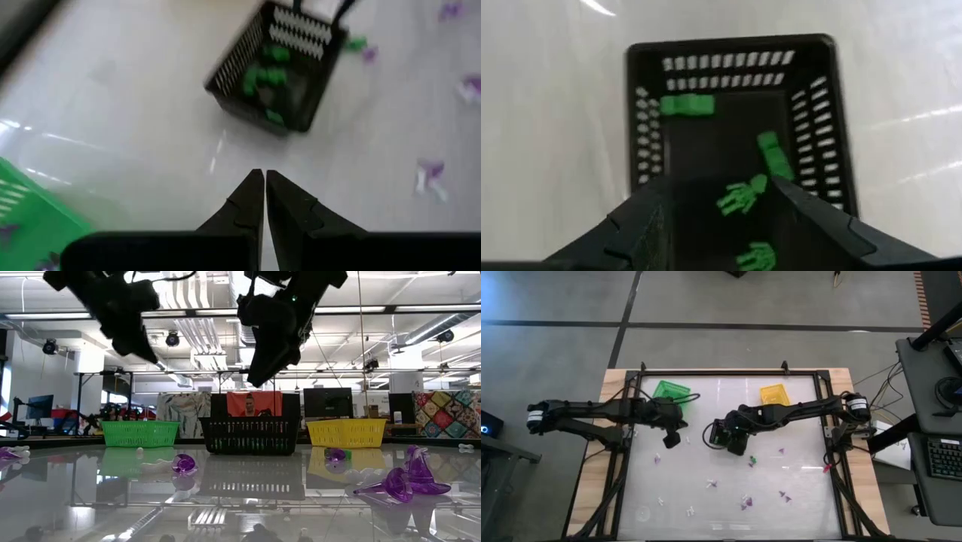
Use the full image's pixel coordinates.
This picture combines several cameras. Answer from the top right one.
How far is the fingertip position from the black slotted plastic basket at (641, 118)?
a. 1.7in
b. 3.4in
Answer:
b.
